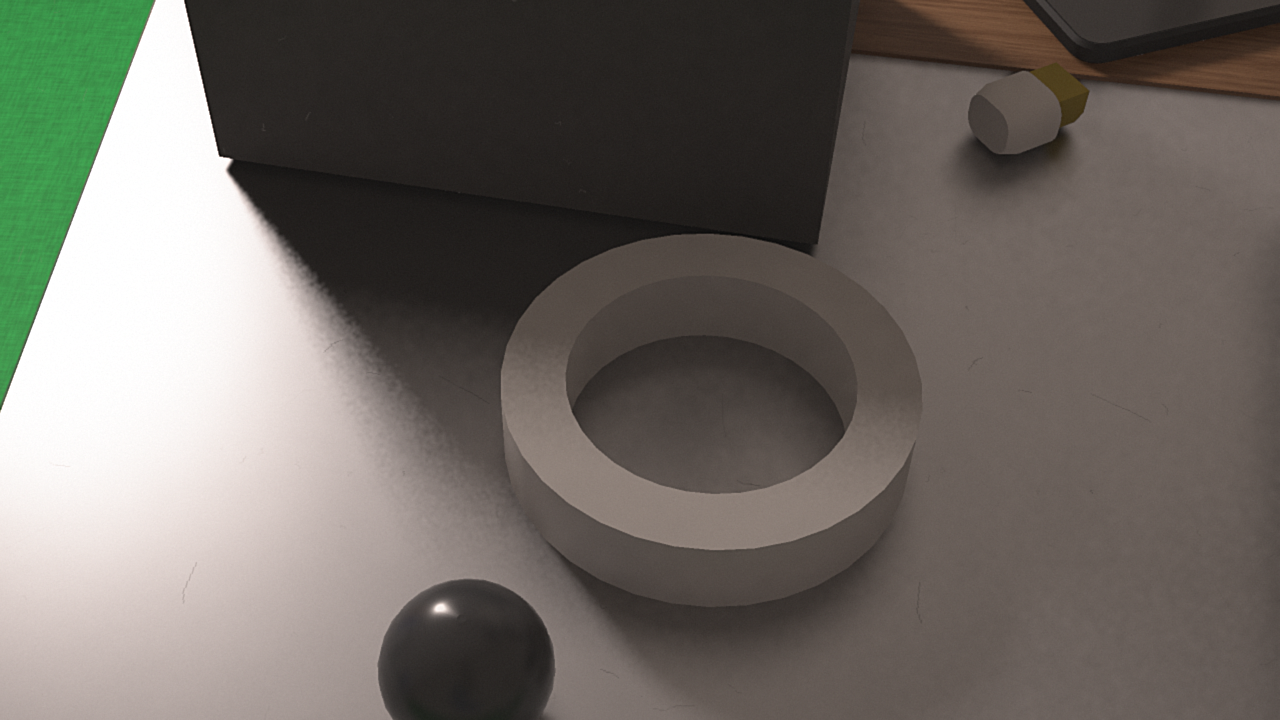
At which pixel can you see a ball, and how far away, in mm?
(466, 656), 345 mm

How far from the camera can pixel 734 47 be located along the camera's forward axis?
0.438m

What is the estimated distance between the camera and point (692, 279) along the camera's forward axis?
0.445 m

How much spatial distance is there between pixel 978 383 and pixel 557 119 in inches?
5.61

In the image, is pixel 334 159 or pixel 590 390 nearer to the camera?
pixel 590 390

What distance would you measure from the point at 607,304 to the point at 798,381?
0.059m

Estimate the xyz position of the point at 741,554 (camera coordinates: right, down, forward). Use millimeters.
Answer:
(24, 46, 384)

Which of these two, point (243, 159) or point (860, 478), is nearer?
point (860, 478)

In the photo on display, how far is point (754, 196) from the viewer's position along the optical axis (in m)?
0.476

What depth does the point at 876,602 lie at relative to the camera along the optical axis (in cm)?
40.1

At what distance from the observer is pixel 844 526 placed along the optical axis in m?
0.392

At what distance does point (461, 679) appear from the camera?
0.344m

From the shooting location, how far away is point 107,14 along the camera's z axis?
1.667m

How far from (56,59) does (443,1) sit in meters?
1.300

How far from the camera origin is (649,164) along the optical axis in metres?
0.474

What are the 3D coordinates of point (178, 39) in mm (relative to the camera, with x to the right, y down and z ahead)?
(-158, -110, 551)

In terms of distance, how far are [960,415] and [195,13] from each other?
247mm
